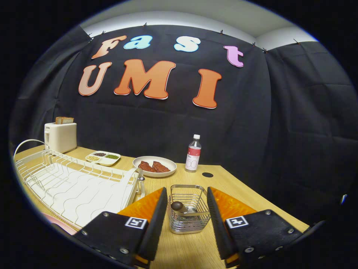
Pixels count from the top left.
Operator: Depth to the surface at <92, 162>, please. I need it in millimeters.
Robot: 397 mm
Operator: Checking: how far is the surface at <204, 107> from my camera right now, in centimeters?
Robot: 69 cm
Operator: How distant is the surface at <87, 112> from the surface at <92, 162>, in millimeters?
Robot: 457 mm
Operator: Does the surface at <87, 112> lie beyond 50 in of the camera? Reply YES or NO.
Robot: NO
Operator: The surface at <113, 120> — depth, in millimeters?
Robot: 650 mm
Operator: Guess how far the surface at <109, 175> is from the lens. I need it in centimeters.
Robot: 34 cm
